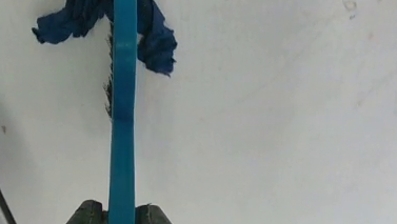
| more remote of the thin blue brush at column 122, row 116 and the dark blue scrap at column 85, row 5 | The dark blue scrap |
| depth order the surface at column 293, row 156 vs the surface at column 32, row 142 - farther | The surface at column 293, row 156 |
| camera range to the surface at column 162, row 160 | 293 mm |
